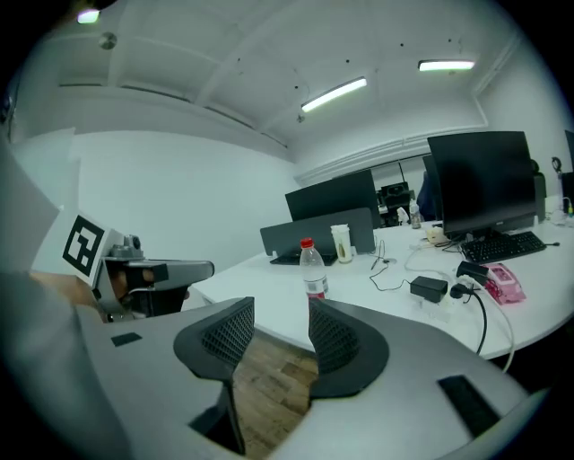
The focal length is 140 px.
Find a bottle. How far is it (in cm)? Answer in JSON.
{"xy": [312, 267], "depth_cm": 32.0}
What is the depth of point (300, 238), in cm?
88.1
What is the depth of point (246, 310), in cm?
9.4
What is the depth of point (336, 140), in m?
2.726
